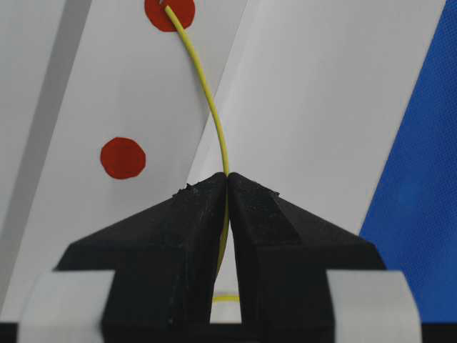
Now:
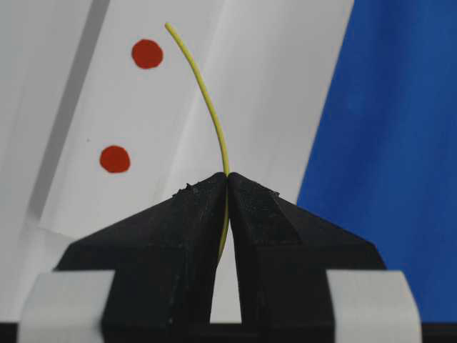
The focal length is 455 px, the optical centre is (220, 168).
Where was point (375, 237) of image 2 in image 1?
out of view
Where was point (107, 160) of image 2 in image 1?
hidden
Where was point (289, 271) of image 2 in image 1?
on the gripper
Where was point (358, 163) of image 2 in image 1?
[409, 273]
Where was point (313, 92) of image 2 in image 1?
[358, 185]
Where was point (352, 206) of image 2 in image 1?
hidden
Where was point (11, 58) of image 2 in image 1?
out of view
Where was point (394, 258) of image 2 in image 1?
out of view
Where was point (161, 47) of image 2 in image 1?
[143, 147]
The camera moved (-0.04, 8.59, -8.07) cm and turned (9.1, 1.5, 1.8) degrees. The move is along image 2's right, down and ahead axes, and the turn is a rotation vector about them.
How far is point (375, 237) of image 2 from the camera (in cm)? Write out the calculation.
Same point in image 1: out of view, so can't triangulate
Depth by eye ≈ 29.3 cm
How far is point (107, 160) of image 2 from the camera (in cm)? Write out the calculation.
Same point in image 1: hidden, so can't triangulate
Depth by eye ≈ 24.6 cm
